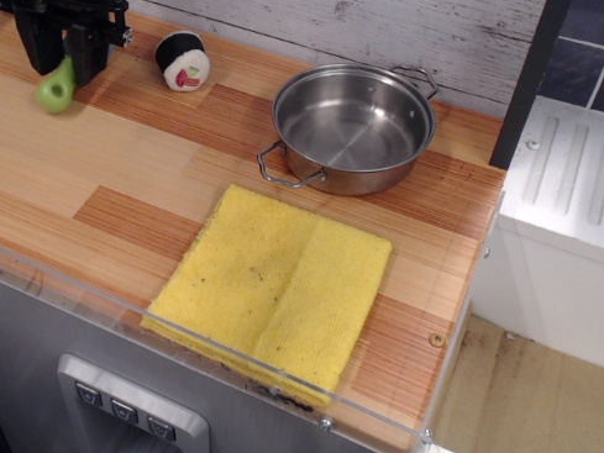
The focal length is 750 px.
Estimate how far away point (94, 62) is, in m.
0.508
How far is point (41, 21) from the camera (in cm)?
50.1
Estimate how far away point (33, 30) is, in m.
0.501
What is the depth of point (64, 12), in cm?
49.1
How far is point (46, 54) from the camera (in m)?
0.521
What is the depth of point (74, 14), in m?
0.490
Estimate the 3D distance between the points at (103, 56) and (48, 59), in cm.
4.2
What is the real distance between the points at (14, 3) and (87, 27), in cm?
6.0
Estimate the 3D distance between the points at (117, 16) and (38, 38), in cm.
7.1
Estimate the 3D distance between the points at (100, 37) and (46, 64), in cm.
6.2
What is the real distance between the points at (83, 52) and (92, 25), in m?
0.020
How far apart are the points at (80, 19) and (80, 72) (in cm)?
3.9
